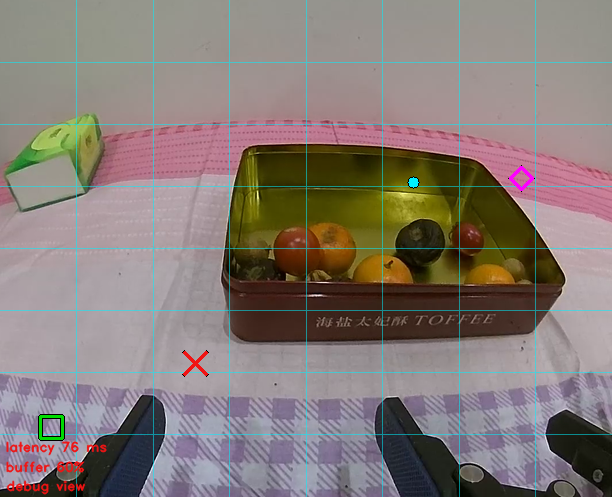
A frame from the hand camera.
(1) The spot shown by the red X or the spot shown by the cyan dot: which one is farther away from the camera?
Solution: The spot shown by the cyan dot.
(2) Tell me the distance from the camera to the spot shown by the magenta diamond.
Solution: Approx. 0.418 m.
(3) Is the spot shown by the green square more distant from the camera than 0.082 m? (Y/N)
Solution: Y.
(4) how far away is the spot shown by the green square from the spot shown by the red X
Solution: Approx. 0.103 m.
